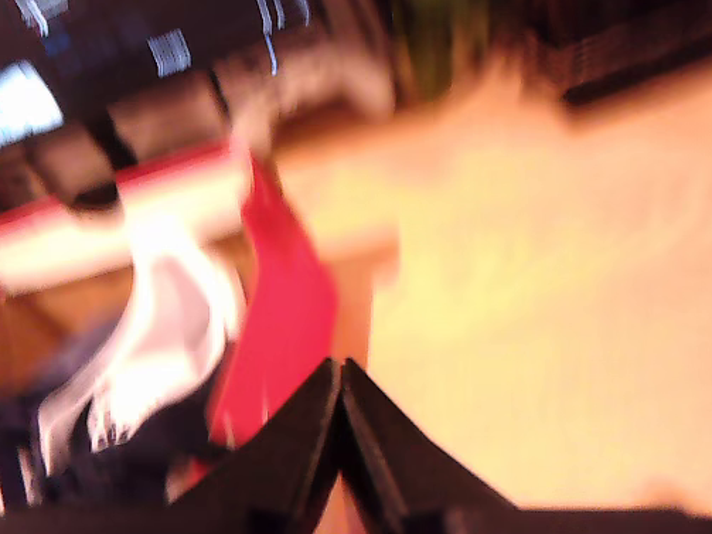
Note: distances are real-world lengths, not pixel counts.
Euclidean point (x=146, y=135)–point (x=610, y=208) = 48cm
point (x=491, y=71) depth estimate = 52cm
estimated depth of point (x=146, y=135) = 65cm
